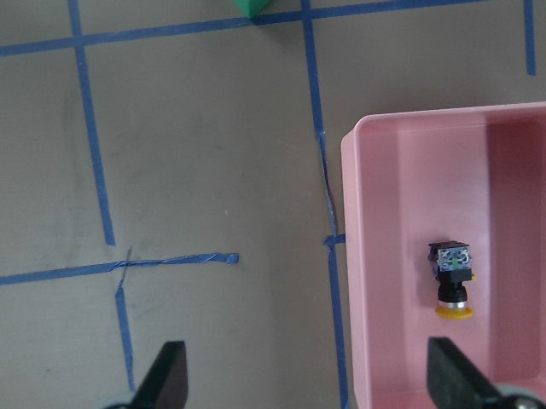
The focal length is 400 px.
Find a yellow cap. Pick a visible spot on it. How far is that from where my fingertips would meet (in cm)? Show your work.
Where the fingertips would meet: pixel (304, 348), depth ≈ 16.0 cm
Yellow cap: pixel (446, 313), depth ≈ 41.5 cm
Forward = object depth - fingertip depth = 41.5 - 16.0 = 25.5 cm
Right of the fingertips ≈ 16.8 cm
Down from the fingertips ≈ 5.5 cm
Distance = √(forward² + right² + down²) = √(25.5² + 16.8² + 5.5²) = 31.0 cm
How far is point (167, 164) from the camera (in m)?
0.417
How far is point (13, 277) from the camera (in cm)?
42.6
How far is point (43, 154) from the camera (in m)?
0.412
